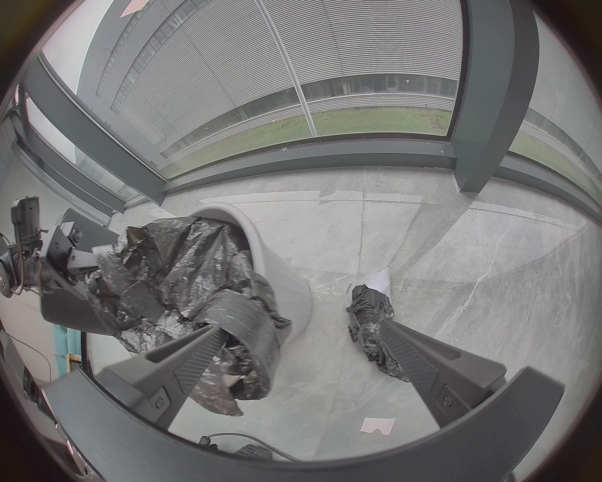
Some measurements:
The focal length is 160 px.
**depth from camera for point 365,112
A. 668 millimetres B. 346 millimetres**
B

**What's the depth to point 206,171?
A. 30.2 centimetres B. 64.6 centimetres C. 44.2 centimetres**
B

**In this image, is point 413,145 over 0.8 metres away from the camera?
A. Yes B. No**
B

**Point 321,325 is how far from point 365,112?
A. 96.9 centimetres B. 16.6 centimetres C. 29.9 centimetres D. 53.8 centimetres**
D

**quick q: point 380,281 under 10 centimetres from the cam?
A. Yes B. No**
B

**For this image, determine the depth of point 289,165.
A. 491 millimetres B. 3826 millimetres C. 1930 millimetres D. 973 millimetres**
A

